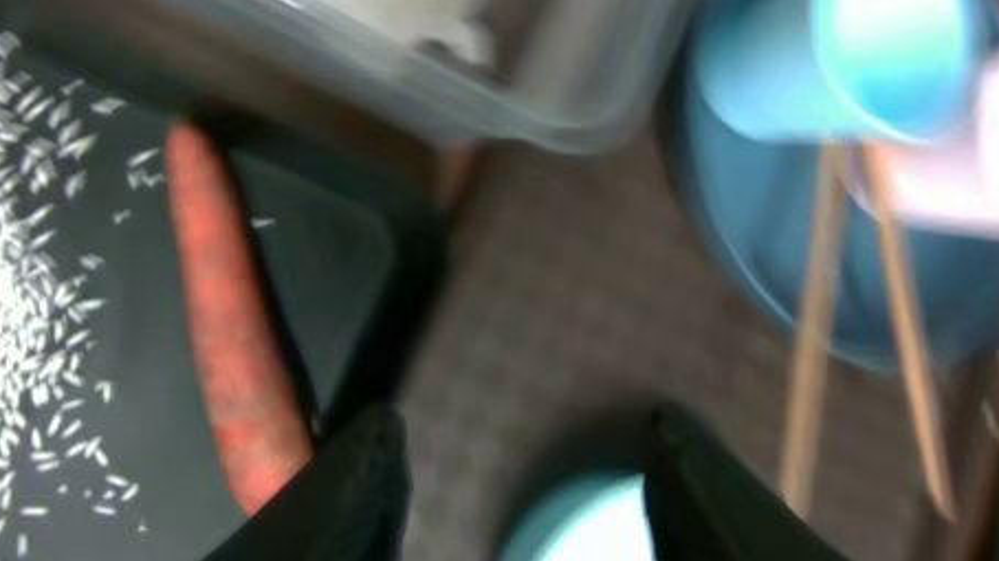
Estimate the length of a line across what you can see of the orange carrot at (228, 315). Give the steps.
True span ~ 2.3 cm
Edge pixels: (189, 327), (263, 305)
Span in the image = sqrt((263 - 189)**2 + (327 - 305)**2) = 77 px
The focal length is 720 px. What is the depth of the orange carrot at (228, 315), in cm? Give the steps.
Distance = focal length * true span / span in the image = 720 * 2.3 / 77 = 21.5 cm
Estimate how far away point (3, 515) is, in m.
0.216
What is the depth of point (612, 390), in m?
0.299
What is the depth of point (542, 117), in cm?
19.1
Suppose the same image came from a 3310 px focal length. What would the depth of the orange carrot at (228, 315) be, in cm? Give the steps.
Distance = focal length * true span / span in the image = 3310 * 2.3 / 77 = 98.9 cm
